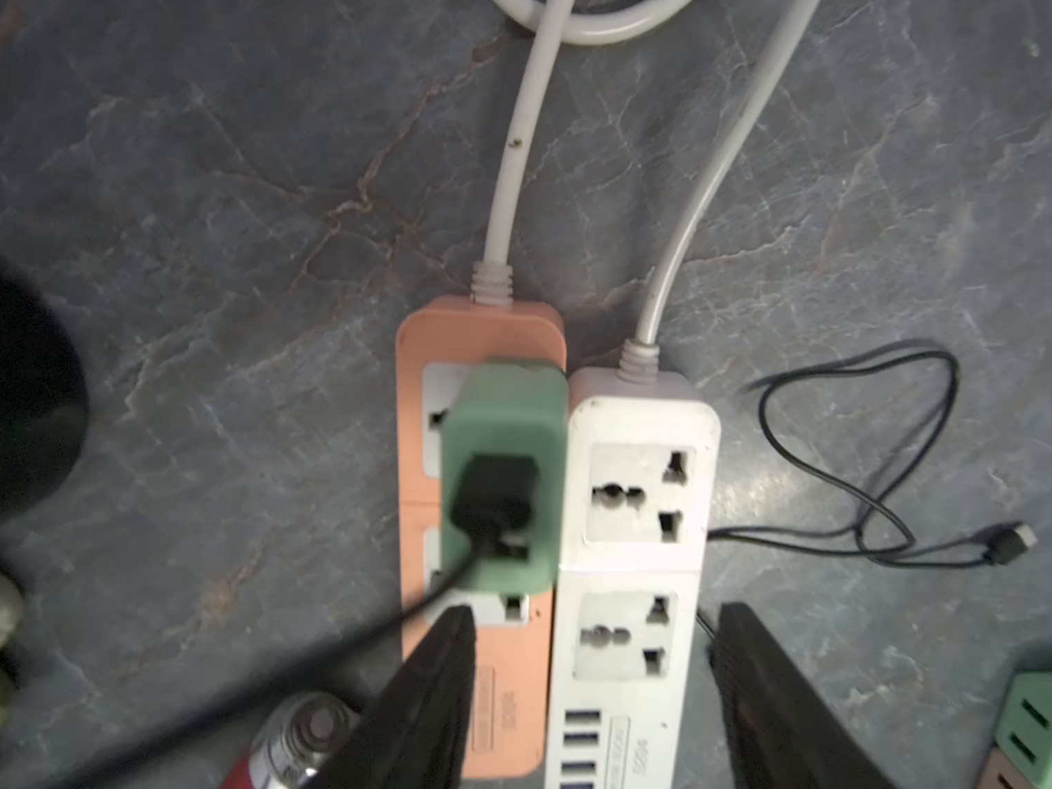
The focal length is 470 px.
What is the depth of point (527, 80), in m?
0.13
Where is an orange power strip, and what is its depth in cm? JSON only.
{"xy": [453, 334], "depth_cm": 13.2}
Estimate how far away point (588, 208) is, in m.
0.16
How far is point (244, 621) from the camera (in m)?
0.18
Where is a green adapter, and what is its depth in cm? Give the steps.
Pixel: (505, 427)
Opposite edges: (441, 473), (563, 479)
Span in the image = √((563 - 441)² + (479 - 473)²) = 122 px
True span ≈ 2.5 cm
Depth = focal length · true span / span in the image = 470 · 2.5 / 122 = 9.6 cm
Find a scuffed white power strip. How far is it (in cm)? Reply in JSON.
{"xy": [643, 432], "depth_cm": 13.3}
